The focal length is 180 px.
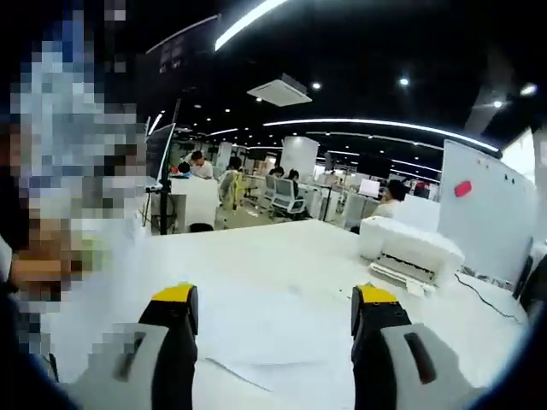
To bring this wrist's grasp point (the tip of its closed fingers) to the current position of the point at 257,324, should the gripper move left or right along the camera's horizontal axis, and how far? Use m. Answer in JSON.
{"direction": "left", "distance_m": 0.041}

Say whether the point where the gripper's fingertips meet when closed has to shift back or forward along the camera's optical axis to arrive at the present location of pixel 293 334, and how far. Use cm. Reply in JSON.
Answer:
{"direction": "forward", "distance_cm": 13.7}

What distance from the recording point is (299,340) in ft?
0.823

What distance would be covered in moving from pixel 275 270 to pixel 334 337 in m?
0.247

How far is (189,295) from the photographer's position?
0.090 m

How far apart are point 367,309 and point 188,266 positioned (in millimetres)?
421

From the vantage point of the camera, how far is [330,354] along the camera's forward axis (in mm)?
221

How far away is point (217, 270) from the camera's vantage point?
0.411 metres

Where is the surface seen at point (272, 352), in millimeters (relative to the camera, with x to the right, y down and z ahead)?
(-3, 234, 219)

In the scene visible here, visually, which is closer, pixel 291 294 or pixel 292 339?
pixel 292 339

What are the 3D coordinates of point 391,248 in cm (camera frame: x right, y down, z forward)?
(40.7, 14.2, 51.4)

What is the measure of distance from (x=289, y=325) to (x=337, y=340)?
0.099 meters

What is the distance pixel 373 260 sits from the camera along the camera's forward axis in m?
0.592

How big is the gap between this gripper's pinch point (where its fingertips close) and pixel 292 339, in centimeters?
21.8

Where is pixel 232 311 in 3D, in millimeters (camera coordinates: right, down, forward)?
(-79, 199, 295)

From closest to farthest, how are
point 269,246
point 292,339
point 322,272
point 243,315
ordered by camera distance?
point 292,339, point 243,315, point 322,272, point 269,246

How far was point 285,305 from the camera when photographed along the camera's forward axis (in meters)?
0.339

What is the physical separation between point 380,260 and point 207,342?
603mm

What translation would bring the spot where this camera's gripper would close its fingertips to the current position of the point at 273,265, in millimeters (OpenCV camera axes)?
(-12, 110, 364)

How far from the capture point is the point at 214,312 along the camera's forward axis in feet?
0.921

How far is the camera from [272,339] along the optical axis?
0.808ft

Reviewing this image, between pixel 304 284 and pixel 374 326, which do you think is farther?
pixel 304 284

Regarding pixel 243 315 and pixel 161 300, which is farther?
pixel 243 315

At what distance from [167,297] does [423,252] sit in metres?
0.646

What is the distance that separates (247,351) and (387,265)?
548 millimetres

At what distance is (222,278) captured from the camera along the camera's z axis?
38.5 cm

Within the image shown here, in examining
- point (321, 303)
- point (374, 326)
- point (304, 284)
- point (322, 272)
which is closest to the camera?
point (374, 326)
